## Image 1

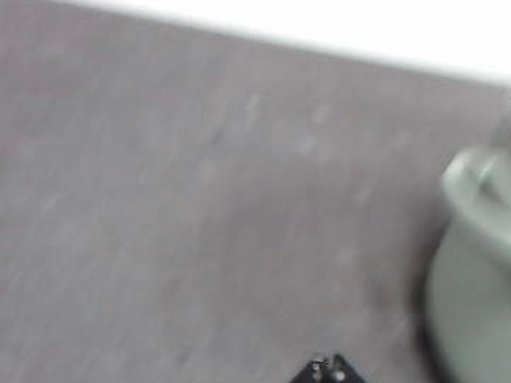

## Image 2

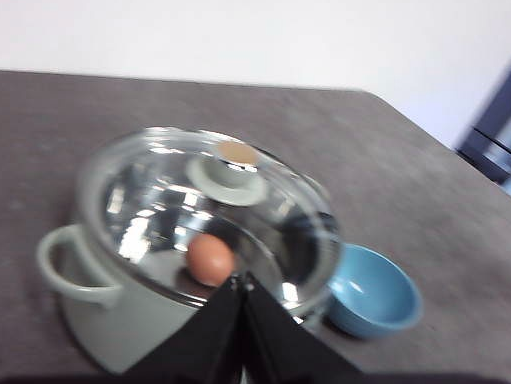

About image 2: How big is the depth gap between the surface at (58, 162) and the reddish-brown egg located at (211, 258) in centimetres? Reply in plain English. The extra depth of the surface at (58, 162) over the reddish-brown egg located at (211, 258) is 14.6 cm.
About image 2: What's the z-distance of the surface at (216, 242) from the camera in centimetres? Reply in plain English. The range from the camera to the surface at (216, 242) is 45.6 cm.
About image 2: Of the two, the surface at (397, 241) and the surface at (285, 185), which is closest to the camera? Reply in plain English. Of the surface at (397, 241) and the surface at (285, 185), the lower depth value goes to the surface at (285, 185).
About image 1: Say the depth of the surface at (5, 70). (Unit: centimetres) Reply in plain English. The image puts the surface at (5, 70) at a depth of 58.3 cm.
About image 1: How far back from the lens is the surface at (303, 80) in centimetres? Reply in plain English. The surface at (303, 80) has a depth from the camera of 69.1 cm.
